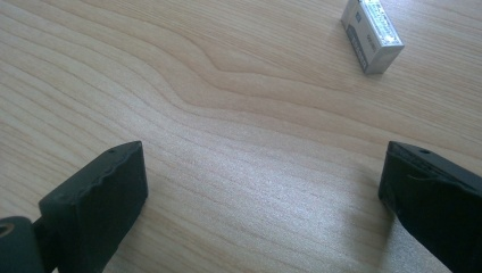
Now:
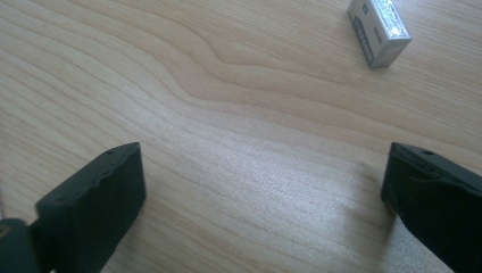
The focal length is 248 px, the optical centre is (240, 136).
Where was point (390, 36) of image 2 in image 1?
[383, 43]
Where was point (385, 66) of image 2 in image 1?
[380, 73]
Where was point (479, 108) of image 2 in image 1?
[473, 113]
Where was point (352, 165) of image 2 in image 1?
[349, 171]
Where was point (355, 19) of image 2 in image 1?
[348, 28]
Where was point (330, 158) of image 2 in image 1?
[327, 164]
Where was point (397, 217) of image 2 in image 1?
[395, 222]
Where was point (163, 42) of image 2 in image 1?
[159, 51]
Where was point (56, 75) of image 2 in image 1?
[51, 84]
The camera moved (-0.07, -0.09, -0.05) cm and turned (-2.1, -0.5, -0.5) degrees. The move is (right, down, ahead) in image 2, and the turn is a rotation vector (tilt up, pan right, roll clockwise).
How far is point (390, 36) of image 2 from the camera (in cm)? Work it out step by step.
Match in image 1: (383, 43)
Lens distortion: small
With the camera's turn undone = (383, 43) rotated by (2.1, 0.5, 0.5) degrees = (389, 33)
Shift in y = 33 - 36 = -3 px, too small to triangulate
Estimated depth ≈ 10.7 cm
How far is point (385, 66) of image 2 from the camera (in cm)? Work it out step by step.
Match in image 1: (380, 73)
Lens distortion: small
With the camera's turn undone = (380, 73) rotated by (2.1, 0.5, 0.5) degrees = (385, 64)
Shift in y = 64 - 66 = -2 px, too small to triangulate
Estimated depth ≈ 12.2 cm
